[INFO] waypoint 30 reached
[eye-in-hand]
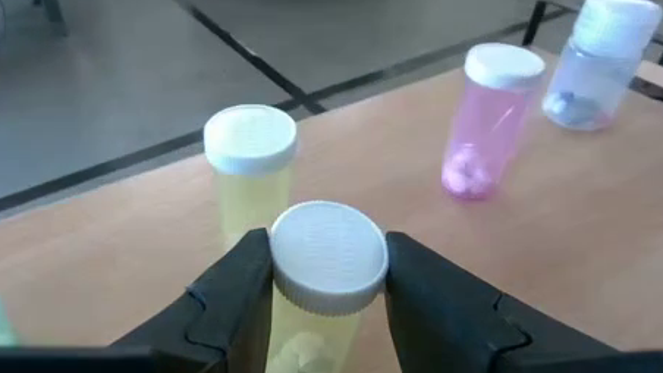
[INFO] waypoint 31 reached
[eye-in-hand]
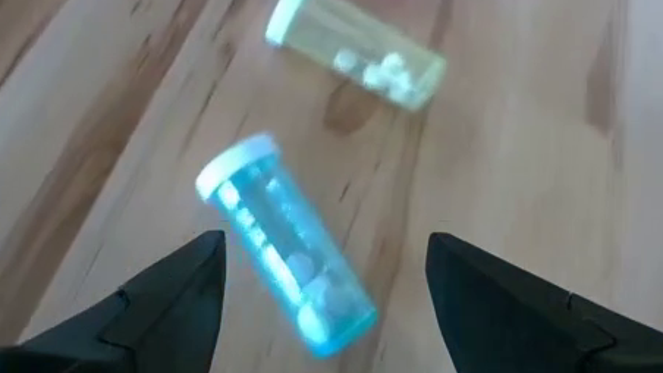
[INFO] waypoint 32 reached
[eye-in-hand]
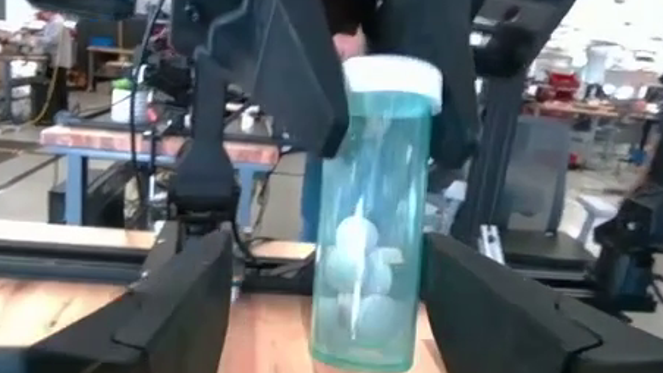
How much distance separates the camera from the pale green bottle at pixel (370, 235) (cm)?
9.9
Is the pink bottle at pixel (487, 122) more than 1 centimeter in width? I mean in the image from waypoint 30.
yes
